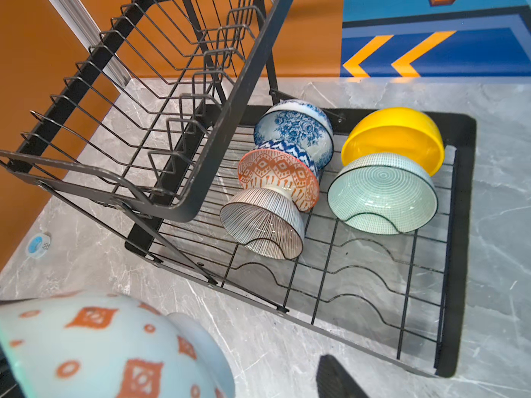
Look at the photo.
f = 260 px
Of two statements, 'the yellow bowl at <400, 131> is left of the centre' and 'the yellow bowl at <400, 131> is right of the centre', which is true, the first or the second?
the second
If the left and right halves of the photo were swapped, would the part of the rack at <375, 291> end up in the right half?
no
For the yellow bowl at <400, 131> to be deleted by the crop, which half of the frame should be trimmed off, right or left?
right
